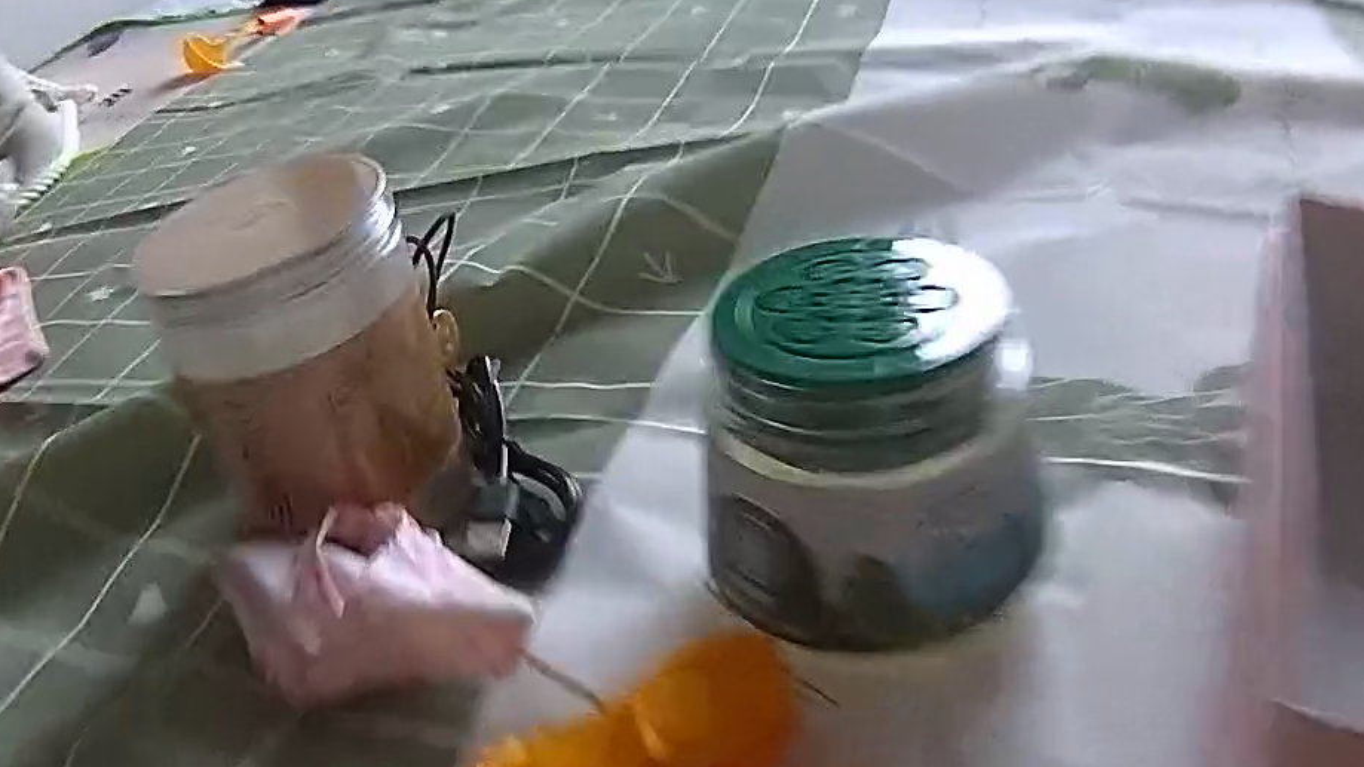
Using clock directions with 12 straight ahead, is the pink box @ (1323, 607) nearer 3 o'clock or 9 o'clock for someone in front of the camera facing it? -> 9 o'clock
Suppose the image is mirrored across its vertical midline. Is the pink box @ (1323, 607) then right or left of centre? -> left
